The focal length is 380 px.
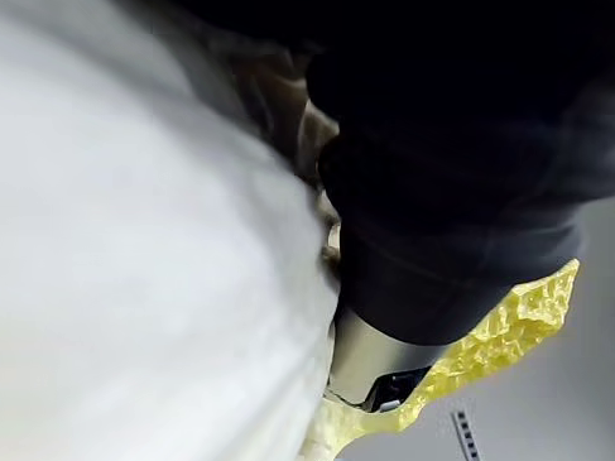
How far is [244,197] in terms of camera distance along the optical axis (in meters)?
0.055

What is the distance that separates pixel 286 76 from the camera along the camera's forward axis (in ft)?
0.275

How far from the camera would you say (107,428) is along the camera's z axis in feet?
0.118

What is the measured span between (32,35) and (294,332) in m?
0.046

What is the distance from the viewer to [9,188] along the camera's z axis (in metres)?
0.034

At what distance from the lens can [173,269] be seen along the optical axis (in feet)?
0.139

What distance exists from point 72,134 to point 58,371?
22 millimetres

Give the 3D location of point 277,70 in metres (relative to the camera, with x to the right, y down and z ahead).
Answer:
(-0.006, -0.033, 0.084)

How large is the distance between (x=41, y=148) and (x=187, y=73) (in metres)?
0.043

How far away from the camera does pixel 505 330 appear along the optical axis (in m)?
0.118

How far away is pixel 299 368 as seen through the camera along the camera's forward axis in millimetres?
59

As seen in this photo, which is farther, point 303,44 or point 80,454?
point 303,44

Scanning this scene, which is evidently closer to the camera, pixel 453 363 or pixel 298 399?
pixel 298 399

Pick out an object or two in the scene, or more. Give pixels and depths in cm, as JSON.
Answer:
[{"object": "yellow leaf", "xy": [504, 329], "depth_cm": 11.8}, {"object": "white stalk", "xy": [73, 282], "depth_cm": 3.6}]

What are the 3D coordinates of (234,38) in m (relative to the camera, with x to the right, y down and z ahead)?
(-0.014, -0.037, 0.080)

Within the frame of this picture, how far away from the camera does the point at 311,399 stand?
0.065 metres

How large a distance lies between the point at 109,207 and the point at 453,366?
106 millimetres

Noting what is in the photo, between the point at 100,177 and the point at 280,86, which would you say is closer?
the point at 100,177
